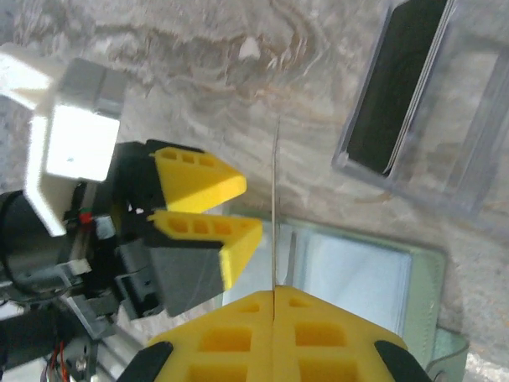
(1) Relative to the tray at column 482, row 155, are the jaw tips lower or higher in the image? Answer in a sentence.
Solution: The jaw tips are lower in the image.
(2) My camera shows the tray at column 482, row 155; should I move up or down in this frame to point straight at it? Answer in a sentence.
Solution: To point right at the tray at column 482, row 155, the image-frame shift for the gripper is up.
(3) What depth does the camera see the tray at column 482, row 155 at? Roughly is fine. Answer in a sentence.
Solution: From the viewpoint of this photo, the tray at column 482, row 155 is 17 cm away.
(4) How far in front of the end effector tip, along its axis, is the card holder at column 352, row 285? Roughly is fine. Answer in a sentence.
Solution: The gripper's remaining advance to be level with the card holder at column 352, row 285 is 9 cm.
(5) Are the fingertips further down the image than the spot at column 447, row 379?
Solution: No.
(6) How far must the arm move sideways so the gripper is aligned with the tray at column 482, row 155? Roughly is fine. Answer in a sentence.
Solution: In the left-right direction, the tray at column 482, row 155 is displaced from the claw by 11 cm right.
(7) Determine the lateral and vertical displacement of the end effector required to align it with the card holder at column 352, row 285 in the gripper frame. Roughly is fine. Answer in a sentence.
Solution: The sideways and vertical offset from the gripper's axis to the card holder at column 352, row 285 is 5 cm right and 7 cm down.
